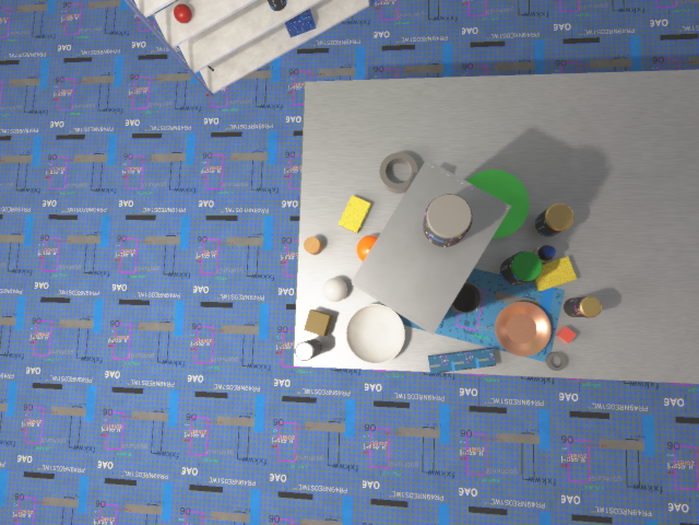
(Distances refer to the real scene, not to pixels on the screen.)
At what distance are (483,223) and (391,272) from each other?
0.641 ft

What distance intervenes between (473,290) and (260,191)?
1.142 metres

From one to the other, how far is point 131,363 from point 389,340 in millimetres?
1322

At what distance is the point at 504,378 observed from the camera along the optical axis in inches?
74.53

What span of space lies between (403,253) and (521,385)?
125.8 cm

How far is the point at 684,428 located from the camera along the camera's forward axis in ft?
5.894

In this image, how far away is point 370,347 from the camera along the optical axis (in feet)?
4.492

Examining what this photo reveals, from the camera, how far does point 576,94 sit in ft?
4.532

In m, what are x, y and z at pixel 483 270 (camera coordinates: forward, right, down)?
(1.359, 0.388, 0.024)

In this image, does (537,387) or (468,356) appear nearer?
(468,356)

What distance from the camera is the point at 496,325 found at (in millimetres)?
1319

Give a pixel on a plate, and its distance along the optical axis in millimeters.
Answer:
(522,328), 1325 millimeters

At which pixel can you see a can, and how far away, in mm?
[554,220], 1244 mm

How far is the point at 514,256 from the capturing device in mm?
1226

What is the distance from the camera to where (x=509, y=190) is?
1.368 metres

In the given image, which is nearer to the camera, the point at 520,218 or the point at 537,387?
the point at 520,218

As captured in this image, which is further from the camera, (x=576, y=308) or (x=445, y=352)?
(x=445, y=352)

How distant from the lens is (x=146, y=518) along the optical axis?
6.579ft

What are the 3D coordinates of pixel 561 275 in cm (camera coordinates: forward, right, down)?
(130.2, 59.0, 3.5)

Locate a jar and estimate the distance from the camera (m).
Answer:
(447, 220), 0.790 m
